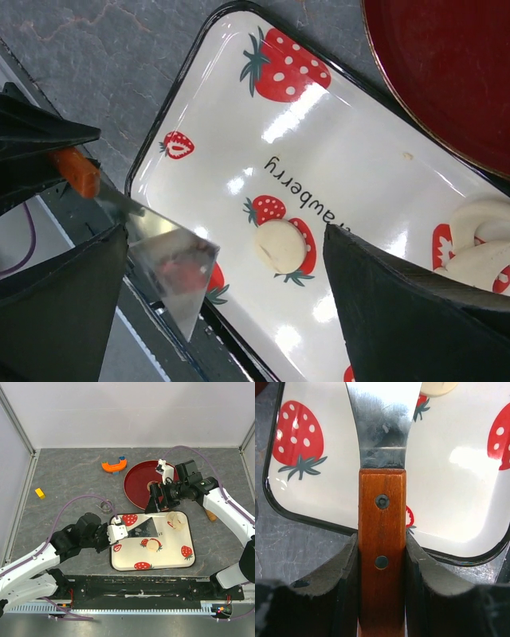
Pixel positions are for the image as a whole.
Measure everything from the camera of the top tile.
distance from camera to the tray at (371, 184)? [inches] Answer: 11 inches
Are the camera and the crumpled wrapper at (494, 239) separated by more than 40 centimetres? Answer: no
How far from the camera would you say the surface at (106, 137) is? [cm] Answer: 43 centimetres
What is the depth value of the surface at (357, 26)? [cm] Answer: 27 centimetres
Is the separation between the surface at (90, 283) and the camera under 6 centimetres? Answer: no
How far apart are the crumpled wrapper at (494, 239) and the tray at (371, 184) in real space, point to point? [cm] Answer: 9 centimetres
